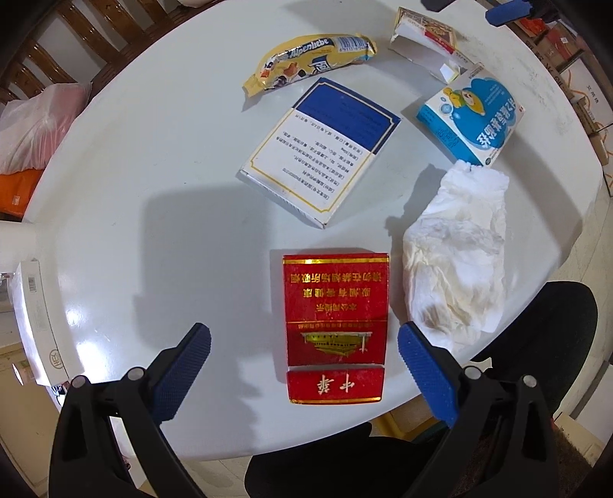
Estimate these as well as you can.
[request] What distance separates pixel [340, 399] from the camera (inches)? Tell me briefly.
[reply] About 4.7 inches from the camera.
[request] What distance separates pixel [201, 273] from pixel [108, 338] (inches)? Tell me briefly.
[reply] I'd say 5.4 inches.
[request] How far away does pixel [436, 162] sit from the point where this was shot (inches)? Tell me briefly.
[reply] Close to 5.2 inches.
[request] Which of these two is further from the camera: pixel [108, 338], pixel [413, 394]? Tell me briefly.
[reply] Pixel [108, 338] is farther.
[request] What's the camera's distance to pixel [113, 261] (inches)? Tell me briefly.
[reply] Roughly 6.2 inches.
